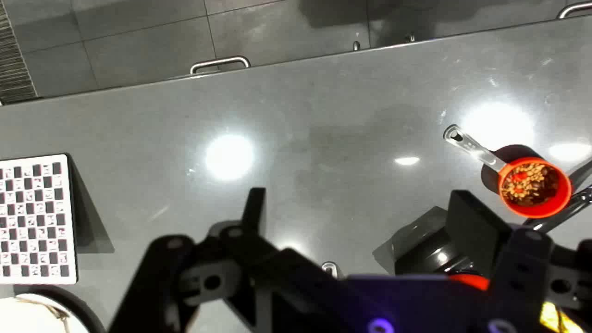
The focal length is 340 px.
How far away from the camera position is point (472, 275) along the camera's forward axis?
0.35m

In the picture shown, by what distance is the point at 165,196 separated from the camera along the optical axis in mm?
502

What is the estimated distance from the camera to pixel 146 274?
0.09 metres

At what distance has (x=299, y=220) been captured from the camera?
469 millimetres

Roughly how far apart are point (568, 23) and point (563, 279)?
343 millimetres

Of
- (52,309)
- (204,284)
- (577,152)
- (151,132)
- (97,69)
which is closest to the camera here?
(204,284)

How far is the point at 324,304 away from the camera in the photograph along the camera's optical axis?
0.08m

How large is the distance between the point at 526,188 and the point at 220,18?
42.89 inches

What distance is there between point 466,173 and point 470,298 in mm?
356

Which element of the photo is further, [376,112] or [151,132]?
[151,132]

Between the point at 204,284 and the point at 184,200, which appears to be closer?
the point at 204,284

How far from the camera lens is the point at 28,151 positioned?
1.746 feet

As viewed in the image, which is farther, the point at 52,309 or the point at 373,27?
the point at 373,27

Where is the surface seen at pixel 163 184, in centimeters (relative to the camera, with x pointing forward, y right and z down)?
(49.6, -19.4, 2.5)

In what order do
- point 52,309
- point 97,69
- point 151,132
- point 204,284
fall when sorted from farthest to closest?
point 97,69 → point 52,309 → point 151,132 → point 204,284

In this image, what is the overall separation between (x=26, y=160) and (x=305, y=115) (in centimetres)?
45.3

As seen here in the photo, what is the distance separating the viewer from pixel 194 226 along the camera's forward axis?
50.7 cm

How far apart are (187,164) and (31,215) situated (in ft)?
0.90

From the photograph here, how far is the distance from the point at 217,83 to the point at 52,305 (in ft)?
1.61

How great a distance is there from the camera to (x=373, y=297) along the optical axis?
0.272 ft

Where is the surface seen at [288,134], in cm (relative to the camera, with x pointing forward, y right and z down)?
(43.4, -1.1, -4.2)

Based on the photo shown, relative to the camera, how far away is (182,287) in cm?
9.3

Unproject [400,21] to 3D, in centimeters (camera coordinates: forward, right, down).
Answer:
(106.5, 32.6, -45.7)
